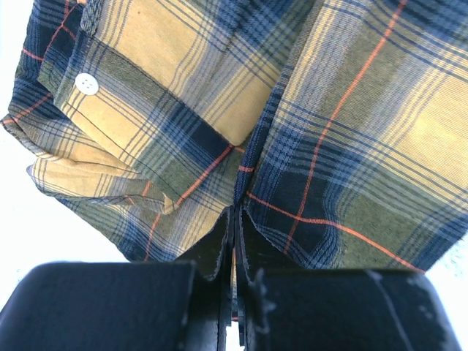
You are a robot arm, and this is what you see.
- Cropping away the upper part of the picture bit by bit, which of the plaid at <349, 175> or the small white button at <86, 84> is the last to remain?
= the plaid
- Treating the picture as a map oriented with south at the top, which is further south: the plaid or the small white button at <86, 84>?
= the small white button
- If I put my fingers on the left side of the small white button at <86, 84>, from the camera's view, are they between the small white button at <86, 84> and the plaid?
= no
- Between the small white button at <86, 84> and the image centre, which has the smaller pixel x-coordinate, the centre or the object?
= the object
- If this photo were printed and then turned round through a full circle, which side would the plaid be on, right or left?
= right
